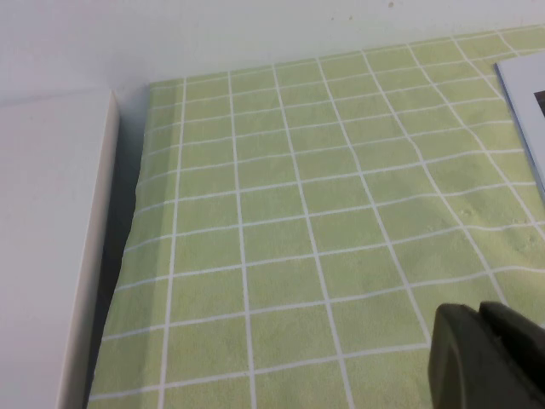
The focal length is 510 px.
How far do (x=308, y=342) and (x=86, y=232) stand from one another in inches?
8.11

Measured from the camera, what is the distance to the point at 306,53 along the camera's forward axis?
0.589m

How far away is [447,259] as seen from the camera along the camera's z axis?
1.111ft

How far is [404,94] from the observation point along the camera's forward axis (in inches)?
19.98

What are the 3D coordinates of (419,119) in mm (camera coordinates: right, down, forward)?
(136, -83, 469)

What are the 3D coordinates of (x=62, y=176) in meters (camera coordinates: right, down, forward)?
(-0.186, -0.031, 0.466)

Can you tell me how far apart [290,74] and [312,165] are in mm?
175

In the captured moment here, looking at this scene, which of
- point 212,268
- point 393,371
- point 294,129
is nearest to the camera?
point 393,371

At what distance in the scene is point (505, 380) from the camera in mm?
79

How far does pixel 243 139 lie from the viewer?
481 millimetres

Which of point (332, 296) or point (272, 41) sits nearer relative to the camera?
point (332, 296)

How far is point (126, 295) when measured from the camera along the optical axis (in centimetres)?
35.0

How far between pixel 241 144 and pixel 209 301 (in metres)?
0.183

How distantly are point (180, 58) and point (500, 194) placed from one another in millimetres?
366

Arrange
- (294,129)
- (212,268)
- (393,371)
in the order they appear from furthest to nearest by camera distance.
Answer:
(294,129), (212,268), (393,371)

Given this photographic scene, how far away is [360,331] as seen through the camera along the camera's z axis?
306mm

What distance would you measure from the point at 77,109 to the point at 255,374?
386 mm

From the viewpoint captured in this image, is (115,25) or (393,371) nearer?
(393,371)

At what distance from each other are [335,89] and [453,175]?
17.8 cm

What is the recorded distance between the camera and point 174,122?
1.697 ft

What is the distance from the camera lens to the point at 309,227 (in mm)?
377

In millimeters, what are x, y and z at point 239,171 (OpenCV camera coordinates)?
(-25, -34, 441)

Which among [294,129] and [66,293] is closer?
[66,293]
